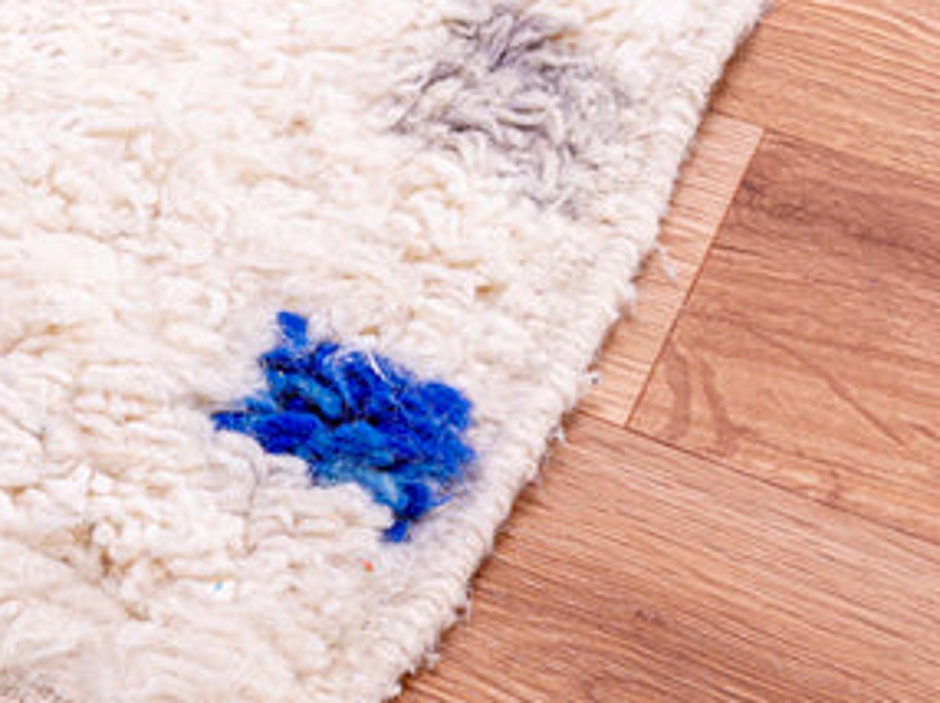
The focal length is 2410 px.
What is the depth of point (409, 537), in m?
0.717
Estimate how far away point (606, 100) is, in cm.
80.5
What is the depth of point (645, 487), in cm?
74.2
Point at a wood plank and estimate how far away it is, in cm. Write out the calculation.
Position in the image: (672, 267)
Opposite edges: (603, 418), (737, 123)
Span in the image = sqrt((737 - 603)^2 + (418 - 123)^2) = 324 px
True span: about 10.6 cm
Distance from the camera = focal length * true span / span in the image = 2410 * 10.6 / 324 = 78.8 cm
